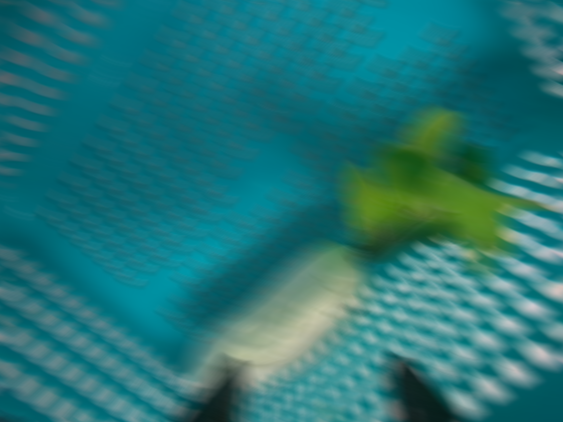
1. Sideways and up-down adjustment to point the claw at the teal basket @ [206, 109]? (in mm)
left 63; up 85
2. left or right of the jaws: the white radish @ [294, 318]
left
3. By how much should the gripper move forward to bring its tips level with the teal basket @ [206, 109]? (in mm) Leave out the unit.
96
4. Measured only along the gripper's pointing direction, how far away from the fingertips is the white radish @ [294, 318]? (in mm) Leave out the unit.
34
